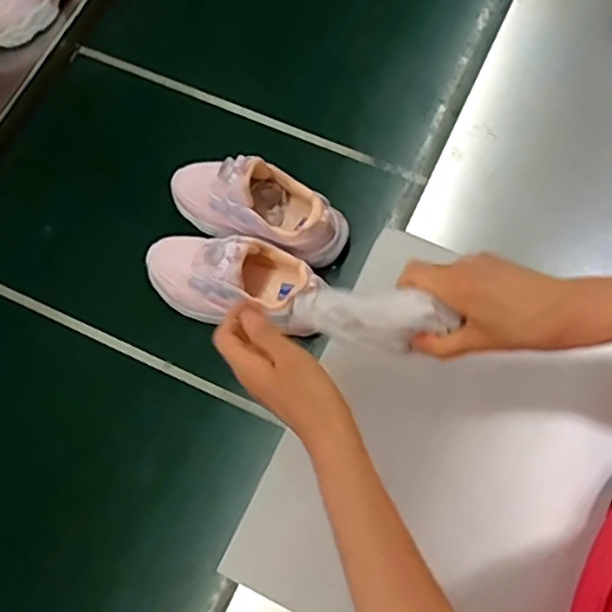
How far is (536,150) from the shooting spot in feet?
2.12

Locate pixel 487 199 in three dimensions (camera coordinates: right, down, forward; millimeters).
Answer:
(206, -120, 649)

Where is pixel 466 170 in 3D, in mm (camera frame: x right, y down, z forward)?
(185, -155, 662)

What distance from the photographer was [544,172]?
0.64 metres

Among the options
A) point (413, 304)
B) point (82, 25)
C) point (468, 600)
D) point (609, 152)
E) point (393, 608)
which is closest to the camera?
point (393, 608)

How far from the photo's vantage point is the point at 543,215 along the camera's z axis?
629mm

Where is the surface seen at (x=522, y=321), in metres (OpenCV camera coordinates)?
(0.143, 0.010, 0.377)

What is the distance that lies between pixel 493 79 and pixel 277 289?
35.7cm

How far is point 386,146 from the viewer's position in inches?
28.37

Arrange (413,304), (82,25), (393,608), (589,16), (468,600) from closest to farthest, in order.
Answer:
(393,608) → (413,304) → (468,600) → (589,16) → (82,25)

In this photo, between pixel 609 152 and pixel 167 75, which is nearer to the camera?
pixel 609 152

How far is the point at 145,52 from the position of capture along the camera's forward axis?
79.4 cm

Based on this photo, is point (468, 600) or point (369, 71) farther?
point (369, 71)

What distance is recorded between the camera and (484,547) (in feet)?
1.74

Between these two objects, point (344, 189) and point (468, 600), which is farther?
point (344, 189)

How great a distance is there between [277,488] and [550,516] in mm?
250

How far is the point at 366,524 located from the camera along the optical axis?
37.4 cm

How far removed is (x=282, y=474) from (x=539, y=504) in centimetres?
23.8

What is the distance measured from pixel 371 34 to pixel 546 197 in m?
0.31

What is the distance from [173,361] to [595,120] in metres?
0.55

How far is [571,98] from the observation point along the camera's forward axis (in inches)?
26.49

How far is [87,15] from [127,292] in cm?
38.4

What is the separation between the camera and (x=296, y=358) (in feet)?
1.43
